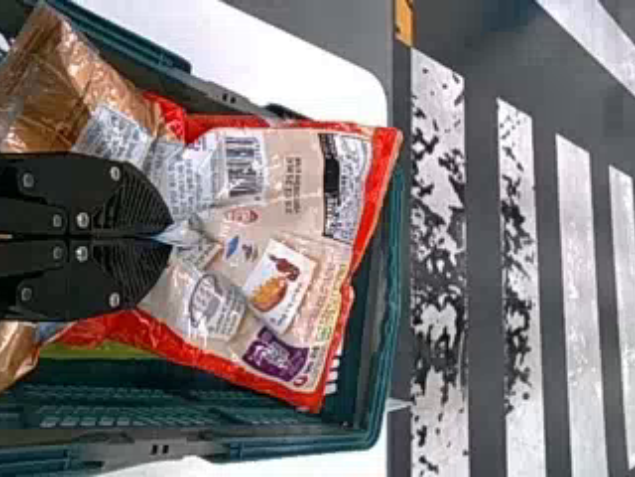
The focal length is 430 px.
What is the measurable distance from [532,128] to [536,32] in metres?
0.679

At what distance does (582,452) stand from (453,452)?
1375 mm

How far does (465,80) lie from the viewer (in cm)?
216.2

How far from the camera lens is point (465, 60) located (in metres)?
2.180

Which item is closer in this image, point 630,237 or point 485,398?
point 485,398

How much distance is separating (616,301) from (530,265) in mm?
1336

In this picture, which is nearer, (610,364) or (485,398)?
(485,398)

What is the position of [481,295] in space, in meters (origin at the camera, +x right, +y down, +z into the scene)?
(0.782, 0.271, 2.091)

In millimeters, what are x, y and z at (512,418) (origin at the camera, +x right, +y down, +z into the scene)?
(974, 899, 2178)

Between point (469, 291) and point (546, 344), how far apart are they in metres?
0.833

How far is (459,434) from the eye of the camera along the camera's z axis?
6.177ft

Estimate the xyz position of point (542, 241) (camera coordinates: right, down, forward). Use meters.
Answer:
(1.316, 0.017, 2.560)

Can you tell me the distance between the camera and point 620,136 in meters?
3.646

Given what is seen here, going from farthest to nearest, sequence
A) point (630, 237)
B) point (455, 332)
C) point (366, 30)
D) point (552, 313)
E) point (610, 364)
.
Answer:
point (630, 237)
point (610, 364)
point (552, 313)
point (455, 332)
point (366, 30)

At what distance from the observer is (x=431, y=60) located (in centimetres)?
199.4

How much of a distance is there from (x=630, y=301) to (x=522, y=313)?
175.9cm

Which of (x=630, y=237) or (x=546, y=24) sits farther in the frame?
(x=630, y=237)

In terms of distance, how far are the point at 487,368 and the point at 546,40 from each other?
2.187m

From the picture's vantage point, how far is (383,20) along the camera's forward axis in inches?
69.75

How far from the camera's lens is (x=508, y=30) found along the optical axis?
8.282 ft

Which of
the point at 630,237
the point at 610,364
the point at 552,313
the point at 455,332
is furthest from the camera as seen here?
the point at 630,237

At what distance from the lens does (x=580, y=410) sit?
8.861 ft

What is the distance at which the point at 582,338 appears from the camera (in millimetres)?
2809
